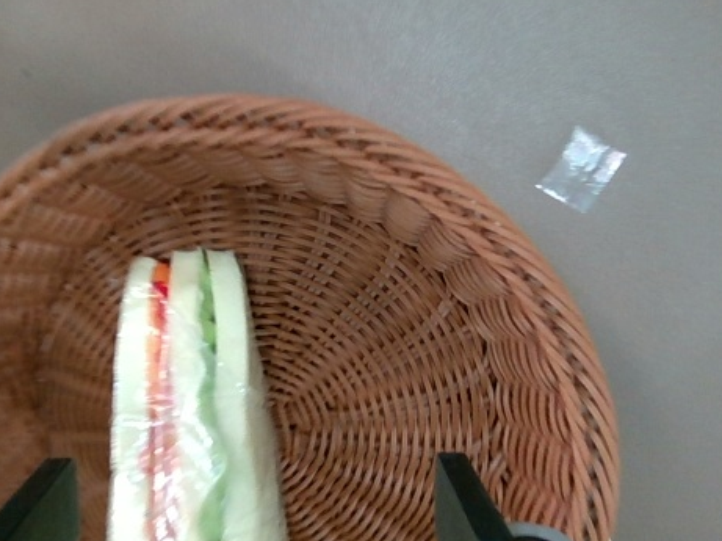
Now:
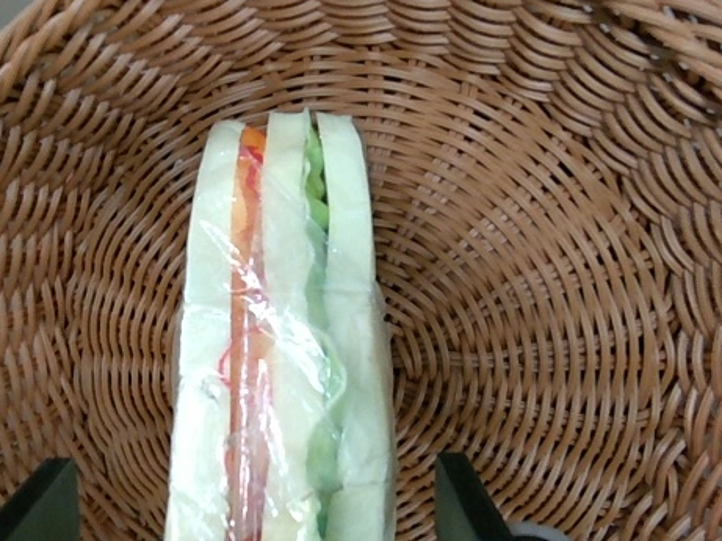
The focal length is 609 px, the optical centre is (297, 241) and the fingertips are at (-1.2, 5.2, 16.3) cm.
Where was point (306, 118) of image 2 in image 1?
[199, 256]
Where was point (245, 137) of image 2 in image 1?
[155, 273]
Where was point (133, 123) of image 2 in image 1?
[74, 252]
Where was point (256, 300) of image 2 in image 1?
[164, 408]
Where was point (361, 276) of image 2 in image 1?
[238, 382]
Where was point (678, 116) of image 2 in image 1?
[460, 244]
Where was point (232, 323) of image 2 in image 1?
[148, 427]
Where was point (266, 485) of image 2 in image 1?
[174, 538]
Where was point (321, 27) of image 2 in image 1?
[209, 178]
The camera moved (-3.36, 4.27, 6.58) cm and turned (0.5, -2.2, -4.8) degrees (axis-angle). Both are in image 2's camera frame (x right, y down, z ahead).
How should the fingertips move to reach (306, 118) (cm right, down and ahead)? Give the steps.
Same point in image 1: (199, 256)
Lens distortion: small
Without the rotation = (199, 256) rotated by (-0.5, 2.2, 4.8) degrees = (222, 254)
Disparity in y = 254 − 118 = 136 px
Pixels from centre = 254 − 241 = 13 px
Depth = (focal length × move down − pixels from centre × move ahead) ÷ disparity = (609 × 4.27 − 13 × 6.58) ÷ 136 = (2600.43 − 85.54) ÷ 136 = 2514.89 ÷ 136 = 18.5 cm
Right of the camera = (x − centre x) × depth ÷ focal length = (306 − 297) × 18.5 ÷ 609 = 0.3 cm
Down from the camera = (y − centre y) × depth ÷ focal length = (118 − 241) × 18.5 ÷ 609 = -3.7 cm
From the fingertips = (right, down, depth) − fingertips = (0.3, -3.7, 18.5) − (-1.2, 5.2, 16.3) = (1.5, -8.9, 2.2) cm
Is that point where the fingertips would close? no
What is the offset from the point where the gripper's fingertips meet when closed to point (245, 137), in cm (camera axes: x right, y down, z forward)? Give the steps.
Same point in image 1: (155, 273)
Lens distortion: small
Without the rotation = (155, 273) rotated by (-0.5, 2.2, 4.8) degrees = (177, 267)
Disparity in y = 267 − 137 = 130 px
Pixels from centre = 267 − 241 = 26 px
Depth = (focal length × move down − pixels from centre × move ahead) ÷ disparity = (609 × 4.27 − 26 × 6.58) ÷ 130 = (2600.43 − 171.08) ÷ 130 = 2429.35 ÷ 130 = 18.7 cm
Right of the camera = (x − centre x) × depth ÷ focal length = (245 − 297) × 18.7 ÷ 609 = -1.6 cm
Down from the camera = (y − centre y) × depth ÷ focal length = (137 − 241) × 18.7 ÷ 609 = -3.2 cm
From the fingertips = (right, down, depth) − fingertips = (-1.6, -3.2, 18.7) − (-1.2, 5.2, 16.3) = (-0.4, -8.4, 2.4) cm
Is that point where the fingertips would close? no
